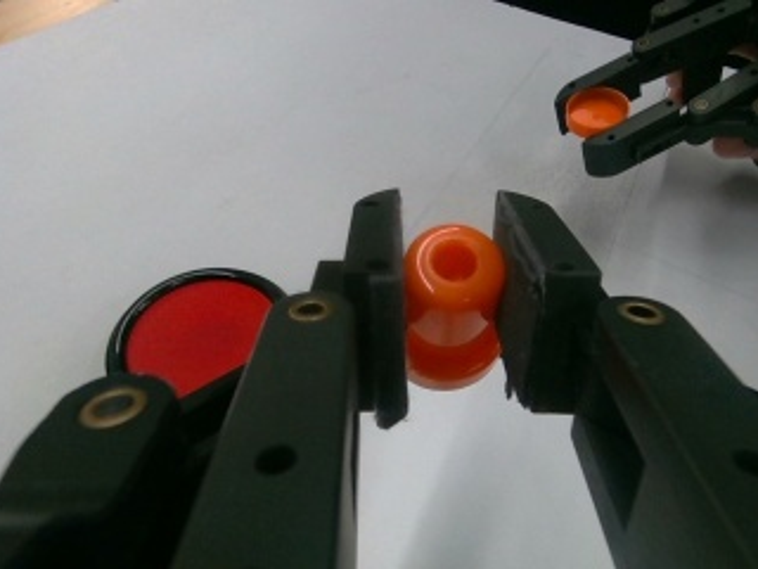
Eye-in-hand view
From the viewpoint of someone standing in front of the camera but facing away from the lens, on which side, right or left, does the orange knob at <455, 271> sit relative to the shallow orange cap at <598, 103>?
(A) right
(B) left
B
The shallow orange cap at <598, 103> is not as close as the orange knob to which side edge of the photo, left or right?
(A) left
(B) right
A
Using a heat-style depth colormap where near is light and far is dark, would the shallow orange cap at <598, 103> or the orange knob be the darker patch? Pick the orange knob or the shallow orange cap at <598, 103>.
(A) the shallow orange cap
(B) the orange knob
A
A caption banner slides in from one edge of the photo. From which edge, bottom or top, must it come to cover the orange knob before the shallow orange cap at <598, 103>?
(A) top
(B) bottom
B
